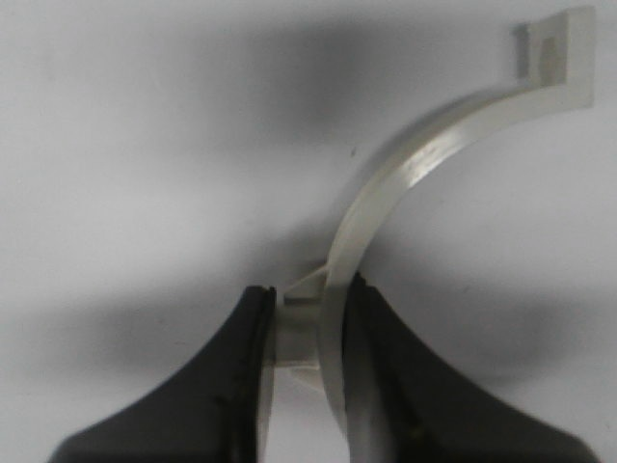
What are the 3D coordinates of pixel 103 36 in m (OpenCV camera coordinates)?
(-0.050, -0.042, 0.116)

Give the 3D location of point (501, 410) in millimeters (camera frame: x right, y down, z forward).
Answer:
(28, 29, 69)

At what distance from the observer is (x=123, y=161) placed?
0.12m

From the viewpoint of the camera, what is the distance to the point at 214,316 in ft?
0.43

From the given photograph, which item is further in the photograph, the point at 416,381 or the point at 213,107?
the point at 213,107

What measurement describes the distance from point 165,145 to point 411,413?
8.8 cm

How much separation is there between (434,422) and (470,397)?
0.037ft

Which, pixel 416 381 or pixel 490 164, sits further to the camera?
pixel 490 164

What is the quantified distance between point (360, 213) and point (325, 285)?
2.1 cm

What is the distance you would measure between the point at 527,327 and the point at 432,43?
8.6 cm

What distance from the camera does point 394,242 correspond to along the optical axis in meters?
0.13

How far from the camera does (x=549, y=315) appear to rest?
0.462 ft

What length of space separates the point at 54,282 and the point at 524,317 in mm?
132

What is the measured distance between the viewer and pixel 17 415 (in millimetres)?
133

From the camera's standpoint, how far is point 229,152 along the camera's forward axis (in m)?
0.12

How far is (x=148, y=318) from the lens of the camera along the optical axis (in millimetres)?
131

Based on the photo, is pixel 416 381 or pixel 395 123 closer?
pixel 416 381

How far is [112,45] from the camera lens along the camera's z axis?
0.382ft

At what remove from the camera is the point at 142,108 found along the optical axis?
120mm

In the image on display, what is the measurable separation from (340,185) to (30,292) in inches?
3.43

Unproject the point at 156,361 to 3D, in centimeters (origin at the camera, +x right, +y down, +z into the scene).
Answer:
(-4.3, 4.2, 13.3)
